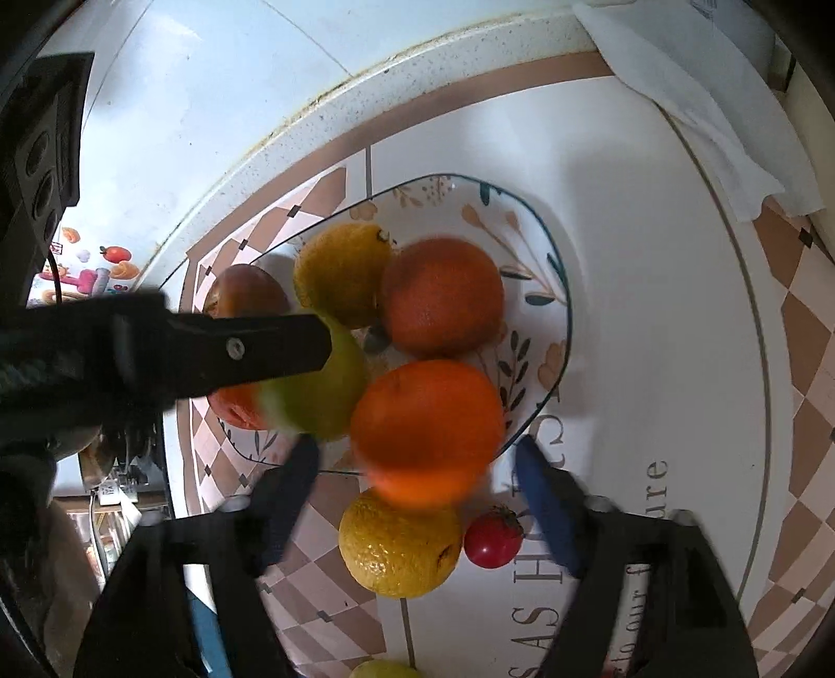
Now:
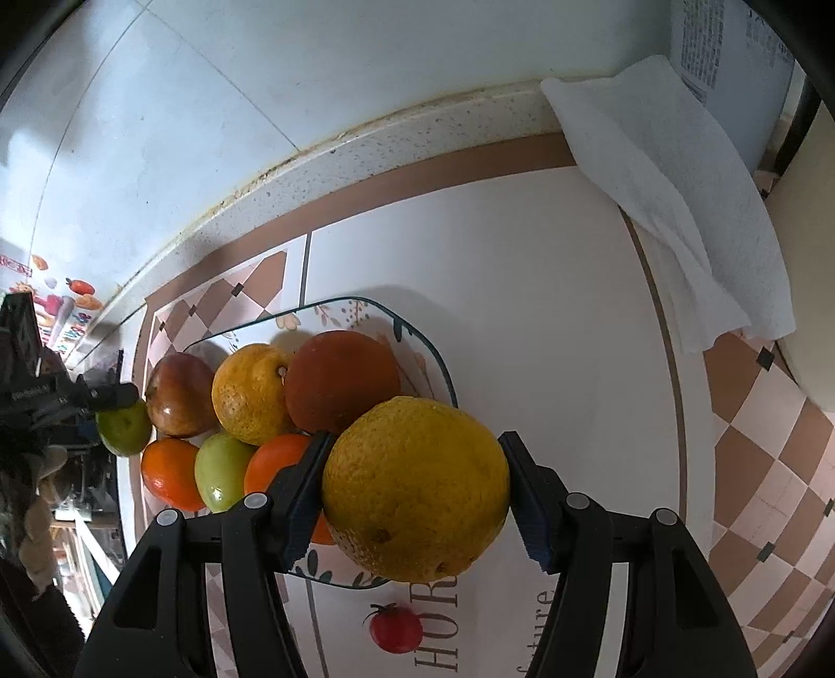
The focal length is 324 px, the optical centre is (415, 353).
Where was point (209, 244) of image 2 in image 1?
[257, 178]
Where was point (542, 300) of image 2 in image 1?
[607, 175]
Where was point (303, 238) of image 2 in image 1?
[362, 152]
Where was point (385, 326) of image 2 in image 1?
[470, 193]
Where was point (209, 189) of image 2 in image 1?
[257, 122]
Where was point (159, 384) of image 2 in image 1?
[220, 295]
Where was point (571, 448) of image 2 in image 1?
[660, 302]
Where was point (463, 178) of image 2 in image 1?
[513, 87]
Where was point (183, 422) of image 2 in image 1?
hidden
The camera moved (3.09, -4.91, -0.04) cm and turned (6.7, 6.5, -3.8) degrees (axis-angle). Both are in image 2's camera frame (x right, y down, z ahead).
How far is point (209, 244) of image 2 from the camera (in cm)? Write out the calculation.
Same point in image 1: (257, 178)
Lens distortion: too large to triangulate
Estimated depth ≈ 27.9 cm
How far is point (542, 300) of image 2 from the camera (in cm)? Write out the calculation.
Same point in image 1: (607, 175)
Lens distortion: too large to triangulate
Estimated depth ≈ 16.3 cm
